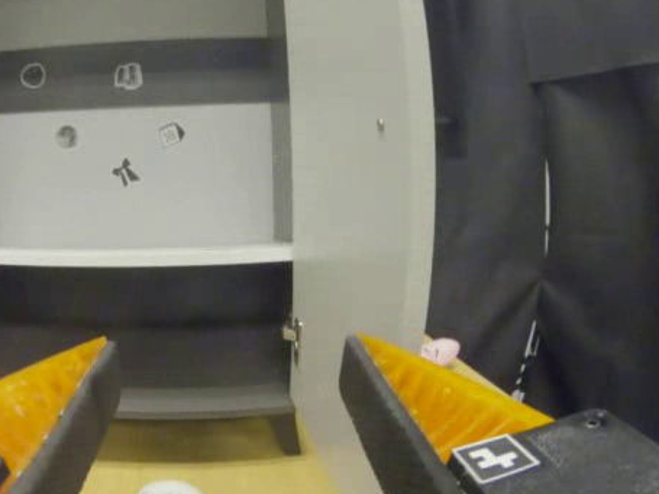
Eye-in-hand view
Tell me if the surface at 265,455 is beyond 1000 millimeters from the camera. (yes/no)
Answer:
No.
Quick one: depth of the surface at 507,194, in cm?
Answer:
Around 106 centimeters.
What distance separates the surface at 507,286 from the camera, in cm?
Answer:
Around 113 centimeters.
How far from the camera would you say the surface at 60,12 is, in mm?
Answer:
Around 505 millimeters.
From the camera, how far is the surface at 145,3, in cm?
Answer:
Around 54 centimeters.
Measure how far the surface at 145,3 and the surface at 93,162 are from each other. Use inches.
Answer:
Around 11 inches.
